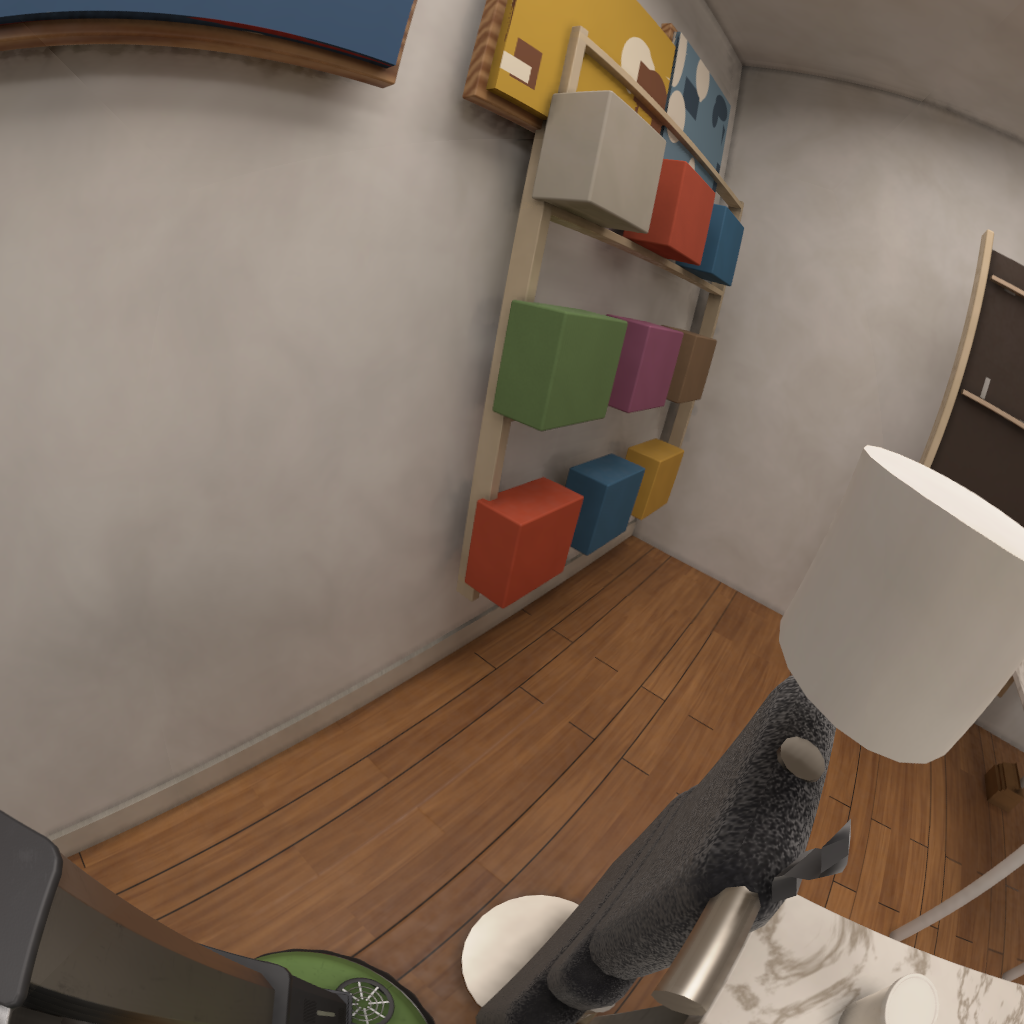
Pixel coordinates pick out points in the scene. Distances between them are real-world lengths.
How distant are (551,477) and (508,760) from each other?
3.835 feet

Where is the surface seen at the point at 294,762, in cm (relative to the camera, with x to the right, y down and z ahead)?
(-74.5, 85.8, 135.5)

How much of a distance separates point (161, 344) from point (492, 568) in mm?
1108

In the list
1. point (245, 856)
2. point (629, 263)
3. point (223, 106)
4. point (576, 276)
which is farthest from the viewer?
point (629, 263)

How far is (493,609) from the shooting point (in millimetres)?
2127

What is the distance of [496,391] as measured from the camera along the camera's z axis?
1.282 m

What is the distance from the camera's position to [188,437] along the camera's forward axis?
0.806 meters

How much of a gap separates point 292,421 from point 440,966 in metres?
1.479

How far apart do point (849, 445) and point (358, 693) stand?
2713 millimetres

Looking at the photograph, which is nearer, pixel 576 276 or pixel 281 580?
pixel 281 580

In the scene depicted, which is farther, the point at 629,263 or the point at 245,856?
the point at 629,263

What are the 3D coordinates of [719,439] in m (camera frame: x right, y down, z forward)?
(1.261, -0.441, 2.682)

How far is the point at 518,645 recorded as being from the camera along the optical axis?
2115mm

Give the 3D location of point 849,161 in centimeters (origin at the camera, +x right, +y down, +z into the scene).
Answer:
(185.7, -192.9, 163.2)

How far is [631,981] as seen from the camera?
0.374 m

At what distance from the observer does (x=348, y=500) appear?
1.232m

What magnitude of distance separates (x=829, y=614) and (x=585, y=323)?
3.448 feet

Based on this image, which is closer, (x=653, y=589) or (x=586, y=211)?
(x=586, y=211)

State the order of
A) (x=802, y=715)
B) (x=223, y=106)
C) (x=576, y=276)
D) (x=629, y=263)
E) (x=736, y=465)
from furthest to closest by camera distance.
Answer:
(x=736, y=465) → (x=629, y=263) → (x=576, y=276) → (x=223, y=106) → (x=802, y=715)

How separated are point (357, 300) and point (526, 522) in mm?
762

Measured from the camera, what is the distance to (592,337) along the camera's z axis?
1.213m

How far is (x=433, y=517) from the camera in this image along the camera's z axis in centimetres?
154.6

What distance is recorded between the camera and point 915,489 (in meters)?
0.209
